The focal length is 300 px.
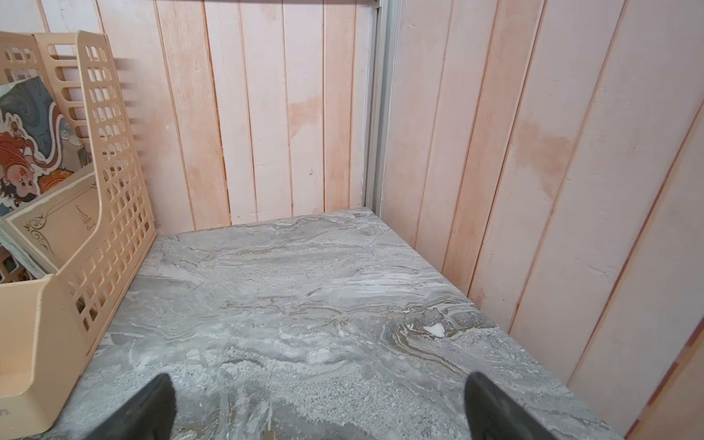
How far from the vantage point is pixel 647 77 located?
243 mm

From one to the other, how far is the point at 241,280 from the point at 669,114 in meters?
0.444

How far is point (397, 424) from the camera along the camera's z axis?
253 mm

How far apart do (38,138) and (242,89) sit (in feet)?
0.869

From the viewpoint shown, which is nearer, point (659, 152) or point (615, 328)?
point (659, 152)

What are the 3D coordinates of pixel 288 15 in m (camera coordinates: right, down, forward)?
(-0.100, -0.296, 0.455)

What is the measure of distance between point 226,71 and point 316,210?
0.273 meters

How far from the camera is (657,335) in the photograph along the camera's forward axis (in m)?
0.250

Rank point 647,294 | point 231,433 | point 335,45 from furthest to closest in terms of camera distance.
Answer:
point 335,45, point 647,294, point 231,433

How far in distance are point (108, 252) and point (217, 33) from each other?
12.83 inches

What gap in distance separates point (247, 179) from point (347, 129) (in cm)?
20.3

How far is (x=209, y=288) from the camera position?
15.17 inches

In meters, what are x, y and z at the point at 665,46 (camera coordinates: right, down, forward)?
(0.217, -0.113, 0.233)

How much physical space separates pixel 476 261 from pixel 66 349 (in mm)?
453

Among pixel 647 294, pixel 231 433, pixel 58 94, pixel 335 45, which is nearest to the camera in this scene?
pixel 231 433

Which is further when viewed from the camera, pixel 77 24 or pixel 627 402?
pixel 77 24

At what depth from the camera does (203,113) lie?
457 millimetres

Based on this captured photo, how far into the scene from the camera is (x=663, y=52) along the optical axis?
234 millimetres

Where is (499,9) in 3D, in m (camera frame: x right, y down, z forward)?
(0.161, -0.218, 0.350)

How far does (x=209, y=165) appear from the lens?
486 mm

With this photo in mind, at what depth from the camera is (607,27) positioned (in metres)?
0.262

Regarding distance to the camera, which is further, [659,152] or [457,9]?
[457,9]

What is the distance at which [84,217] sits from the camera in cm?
33.9
